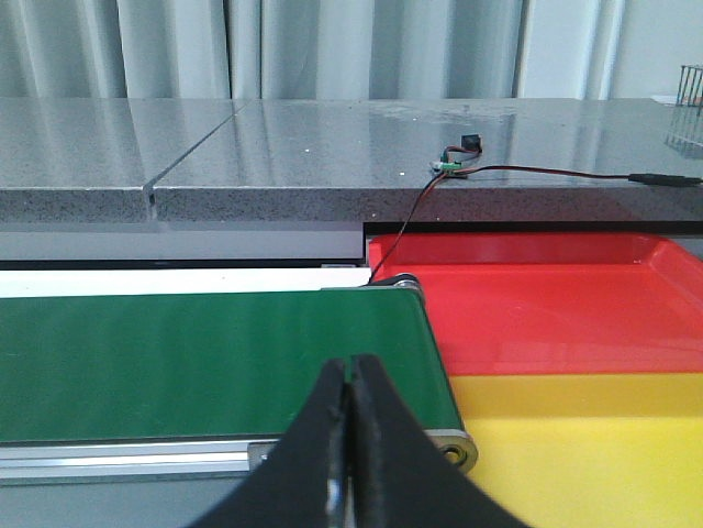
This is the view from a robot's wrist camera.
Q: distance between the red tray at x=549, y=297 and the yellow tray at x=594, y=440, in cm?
19.6
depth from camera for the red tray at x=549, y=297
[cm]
53.3
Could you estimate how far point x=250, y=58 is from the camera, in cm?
116.1
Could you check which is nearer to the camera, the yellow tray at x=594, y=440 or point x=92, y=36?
yellow tray at x=594, y=440
